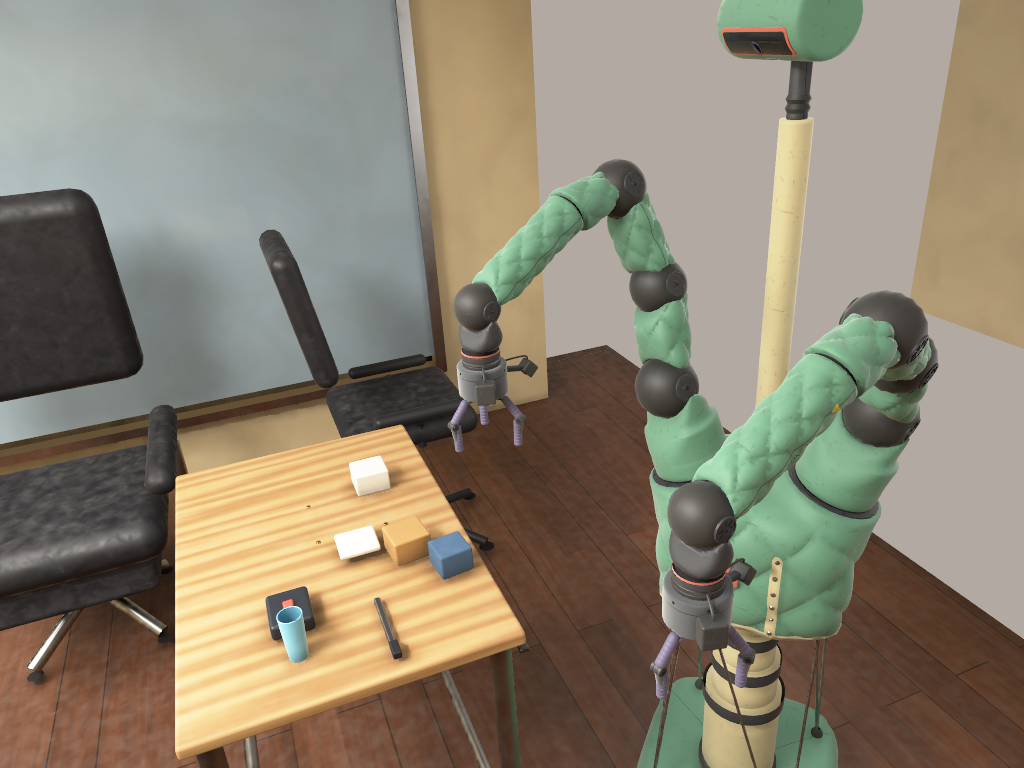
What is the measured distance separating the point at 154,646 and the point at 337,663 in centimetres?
152.3

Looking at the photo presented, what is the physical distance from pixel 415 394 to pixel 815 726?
1.604 meters

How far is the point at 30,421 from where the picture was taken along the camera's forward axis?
10.036ft

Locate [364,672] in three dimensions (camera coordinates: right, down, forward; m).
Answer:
(-0.255, 0.498, 1.329)

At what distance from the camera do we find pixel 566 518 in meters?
3.050

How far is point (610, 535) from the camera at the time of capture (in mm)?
2934

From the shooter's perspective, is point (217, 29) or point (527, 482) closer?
point (217, 29)

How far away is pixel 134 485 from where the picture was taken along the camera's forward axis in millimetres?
2470

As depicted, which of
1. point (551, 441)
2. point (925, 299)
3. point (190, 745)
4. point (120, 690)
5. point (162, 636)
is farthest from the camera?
point (925, 299)

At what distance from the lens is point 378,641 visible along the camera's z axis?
139.4 centimetres

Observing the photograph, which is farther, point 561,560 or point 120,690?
point 561,560

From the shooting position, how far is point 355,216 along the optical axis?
3.228 metres

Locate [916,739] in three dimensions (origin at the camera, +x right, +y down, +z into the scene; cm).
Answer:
(107.9, 94.8, 205.3)

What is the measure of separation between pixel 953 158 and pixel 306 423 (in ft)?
12.611

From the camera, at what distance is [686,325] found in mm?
1389

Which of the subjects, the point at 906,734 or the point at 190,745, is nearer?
the point at 190,745

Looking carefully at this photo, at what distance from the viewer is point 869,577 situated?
2.636 m

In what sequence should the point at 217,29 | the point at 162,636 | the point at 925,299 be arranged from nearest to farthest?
the point at 162,636 → the point at 217,29 → the point at 925,299

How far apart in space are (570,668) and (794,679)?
0.656 m

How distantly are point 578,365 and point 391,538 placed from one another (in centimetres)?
289.4

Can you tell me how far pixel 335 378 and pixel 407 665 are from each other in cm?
123.8

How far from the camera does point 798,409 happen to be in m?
0.875

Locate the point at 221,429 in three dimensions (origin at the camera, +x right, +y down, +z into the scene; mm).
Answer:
(-1297, 203, 3439)
